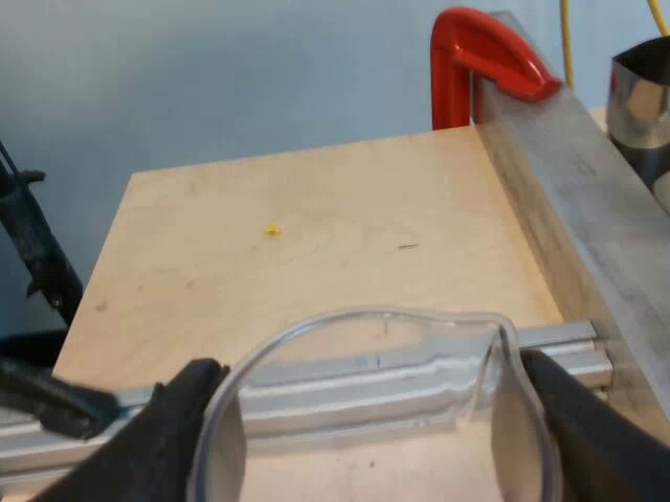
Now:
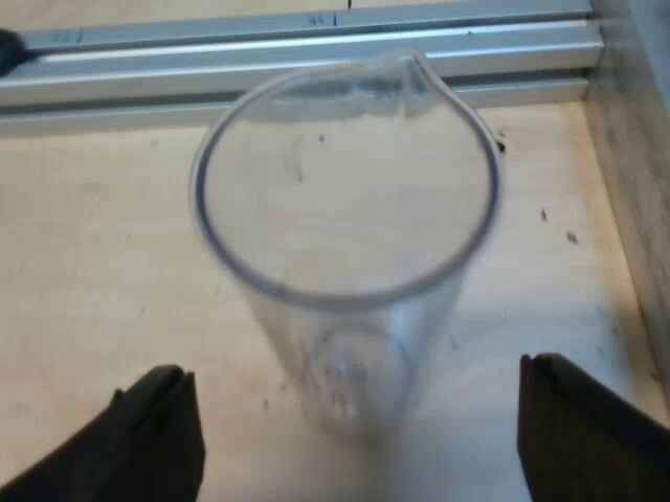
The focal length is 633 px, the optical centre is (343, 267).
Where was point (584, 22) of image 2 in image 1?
[592, 345]
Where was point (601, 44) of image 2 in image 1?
[610, 366]
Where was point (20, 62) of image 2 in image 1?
[114, 419]
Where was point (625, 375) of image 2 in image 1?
out of view
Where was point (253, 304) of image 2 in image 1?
out of view
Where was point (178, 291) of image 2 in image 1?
out of view
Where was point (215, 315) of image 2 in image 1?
out of view
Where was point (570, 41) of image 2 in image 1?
[582, 364]
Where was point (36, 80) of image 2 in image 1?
hidden
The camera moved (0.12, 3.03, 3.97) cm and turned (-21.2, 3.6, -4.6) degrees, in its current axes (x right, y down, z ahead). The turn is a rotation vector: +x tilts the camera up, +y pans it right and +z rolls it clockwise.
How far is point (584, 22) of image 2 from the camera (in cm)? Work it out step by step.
In image 1: (592, 345)
Lens distortion: small
With the camera's turn undone = (592, 345) rotated by (21.2, -3.6, 4.6) degrees = (553, 127)
Disparity in y = 127 - 22 = 105 px
Pixels from centre = 127 - 267 = -140 px
Depth = (focal length * move down - pixels from centre * move ahead) / disparity = (633 * 3.03 - (-140) * 3.97) / 105 = (1917.99 - (-555.8)) / 105 = 2473.79 / 105 = 23.6 cm
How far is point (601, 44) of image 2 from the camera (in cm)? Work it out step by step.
In image 1: (610, 366)
Lens distortion: small
With the camera's turn undone = (610, 366) rotated by (21.2, -3.6, 4.6) degrees = (566, 149)
Disparity in y = 149 - 44 = 105 px
Pixels from centre = 149 - 267 = -118 px
Depth = (focal length * move down - pixels from centre * move ahead) / disparity = (633 * 3.03 - (-118) * 3.97) / 105 = (1917.99 - (-468.46)) / 105 = 2386.45 / 105 = 22.7 cm
